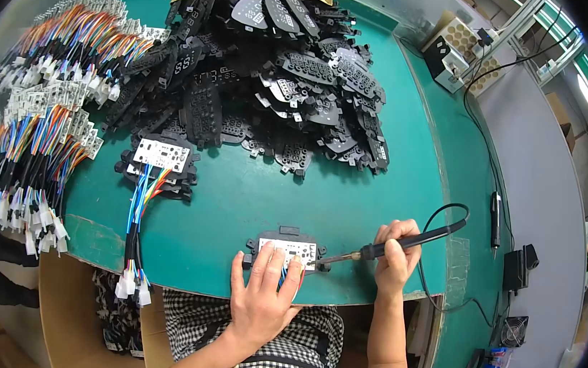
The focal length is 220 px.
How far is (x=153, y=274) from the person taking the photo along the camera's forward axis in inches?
9.26

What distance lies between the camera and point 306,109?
310mm

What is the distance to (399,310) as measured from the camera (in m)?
0.270

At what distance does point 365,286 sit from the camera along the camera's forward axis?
0.315 meters

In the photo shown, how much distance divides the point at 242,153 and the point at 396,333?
0.380m

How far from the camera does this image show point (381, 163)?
0.395 metres

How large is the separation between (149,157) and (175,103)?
0.358 ft

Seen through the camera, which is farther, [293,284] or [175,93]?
[175,93]

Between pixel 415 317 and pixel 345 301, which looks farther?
pixel 415 317

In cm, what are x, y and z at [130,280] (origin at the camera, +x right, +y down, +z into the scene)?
(-20.9, 12.1, 20.5)

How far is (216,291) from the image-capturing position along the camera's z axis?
0.832 feet

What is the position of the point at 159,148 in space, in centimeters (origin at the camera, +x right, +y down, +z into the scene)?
(-18.8, -5.3, 26.6)

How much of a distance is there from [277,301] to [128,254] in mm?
201

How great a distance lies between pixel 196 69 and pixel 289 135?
0.202 metres

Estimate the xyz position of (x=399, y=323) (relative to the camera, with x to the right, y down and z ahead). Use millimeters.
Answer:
(173, 219, 272)

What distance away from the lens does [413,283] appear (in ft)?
1.127

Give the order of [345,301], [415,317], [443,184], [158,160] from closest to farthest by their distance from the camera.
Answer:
[158,160] → [345,301] → [443,184] → [415,317]

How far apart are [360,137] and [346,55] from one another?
6.53 inches

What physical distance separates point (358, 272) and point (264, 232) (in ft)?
0.535

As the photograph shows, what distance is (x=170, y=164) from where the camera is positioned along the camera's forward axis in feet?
0.872

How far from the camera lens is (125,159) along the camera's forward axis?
0.818 feet

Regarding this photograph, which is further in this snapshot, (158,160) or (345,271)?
(345,271)

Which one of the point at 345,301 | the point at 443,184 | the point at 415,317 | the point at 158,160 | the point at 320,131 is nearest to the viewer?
the point at 158,160
